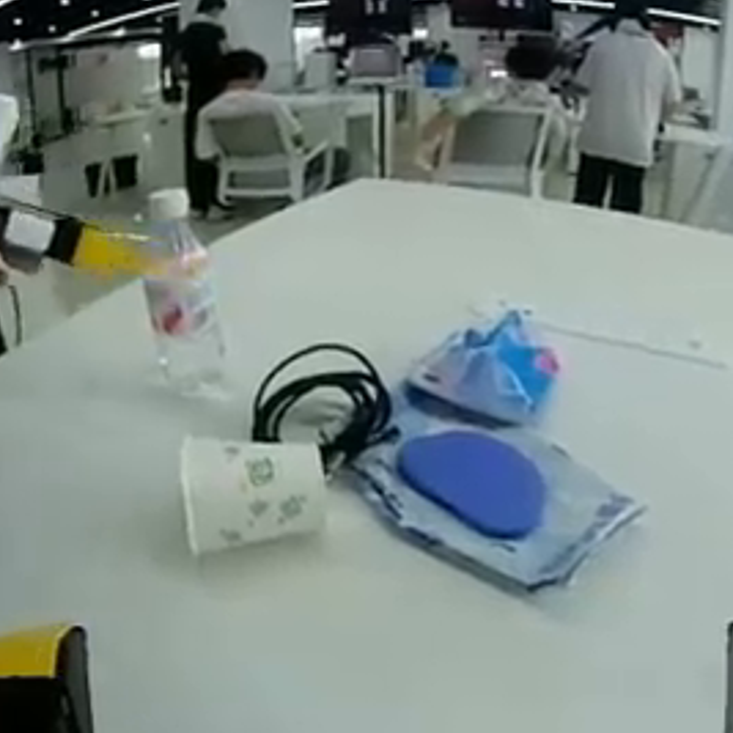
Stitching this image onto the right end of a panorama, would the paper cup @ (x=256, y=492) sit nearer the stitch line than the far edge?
yes

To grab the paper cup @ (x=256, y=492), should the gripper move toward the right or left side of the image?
left

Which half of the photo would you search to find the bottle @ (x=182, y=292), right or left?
left

